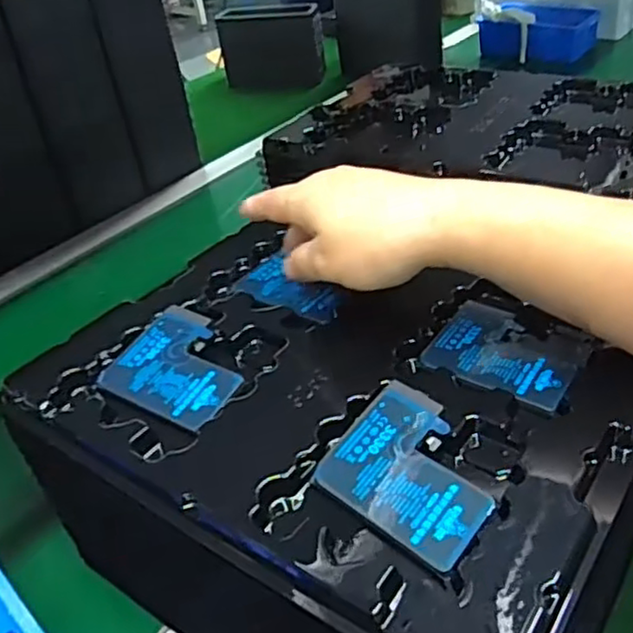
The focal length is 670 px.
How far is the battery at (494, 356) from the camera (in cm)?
34.8
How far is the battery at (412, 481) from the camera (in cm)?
28.3
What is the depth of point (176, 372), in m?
0.344
